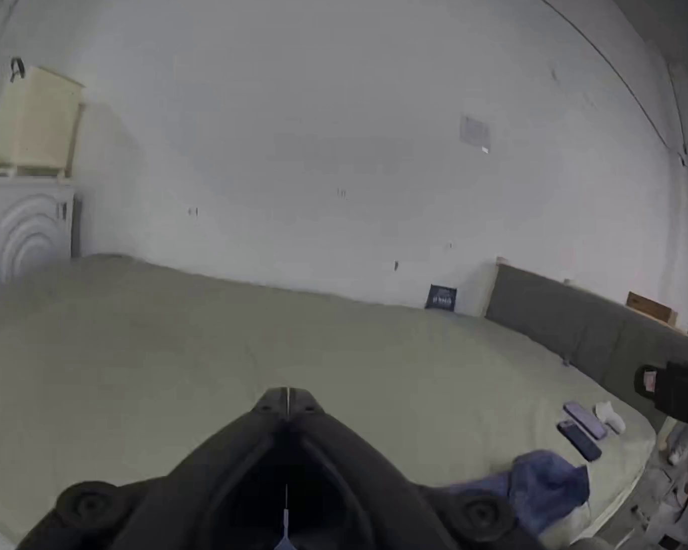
Depth reading at the spot at (213, 167)?
=> 1.085 m
Which is nearer to the camera, would you say: the spot at (488, 246) or the spot at (499, 444)?
=> The spot at (499, 444)
Is the spot at (327, 215) less than 2 m from the camera? Return a boolean.
=> True
depth of the spot at (88, 425)
=> 0.240 m
Quick one: depth of the spot at (282, 164)?
=> 1.155 m
